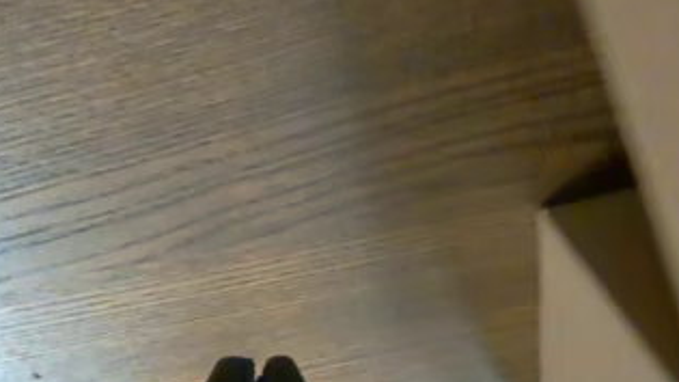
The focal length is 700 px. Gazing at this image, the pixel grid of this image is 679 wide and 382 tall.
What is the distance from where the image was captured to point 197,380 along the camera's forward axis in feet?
0.795

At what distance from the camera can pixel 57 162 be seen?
0.606 feet

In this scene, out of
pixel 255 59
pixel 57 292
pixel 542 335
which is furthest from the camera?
pixel 542 335

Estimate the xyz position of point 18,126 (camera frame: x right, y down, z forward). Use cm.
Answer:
(-8.5, -1.7, 17.6)

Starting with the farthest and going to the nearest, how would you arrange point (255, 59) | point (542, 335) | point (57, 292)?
point (542, 335) → point (57, 292) → point (255, 59)

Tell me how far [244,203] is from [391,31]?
0.065m

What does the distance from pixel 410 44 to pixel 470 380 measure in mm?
139

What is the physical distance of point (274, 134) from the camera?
0.193 meters

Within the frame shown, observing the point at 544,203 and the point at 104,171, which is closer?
the point at 104,171

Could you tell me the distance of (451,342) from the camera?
0.254 metres

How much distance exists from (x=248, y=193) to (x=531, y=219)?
0.090m

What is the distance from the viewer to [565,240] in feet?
0.701

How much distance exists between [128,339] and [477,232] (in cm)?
11.8

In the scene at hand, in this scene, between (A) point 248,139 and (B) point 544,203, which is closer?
(A) point 248,139

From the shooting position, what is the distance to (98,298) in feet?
0.702

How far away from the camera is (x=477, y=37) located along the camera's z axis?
18.8 cm

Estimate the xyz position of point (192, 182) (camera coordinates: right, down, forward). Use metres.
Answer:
(-0.042, -0.003, 0.197)

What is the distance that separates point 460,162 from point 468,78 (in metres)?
0.027

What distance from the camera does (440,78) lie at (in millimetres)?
193

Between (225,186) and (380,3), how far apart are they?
0.067m

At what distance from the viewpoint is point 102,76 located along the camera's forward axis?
174 mm

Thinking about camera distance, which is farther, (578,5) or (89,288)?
(89,288)

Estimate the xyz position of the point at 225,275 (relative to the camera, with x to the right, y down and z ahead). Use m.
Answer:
(-0.036, 0.026, 0.218)
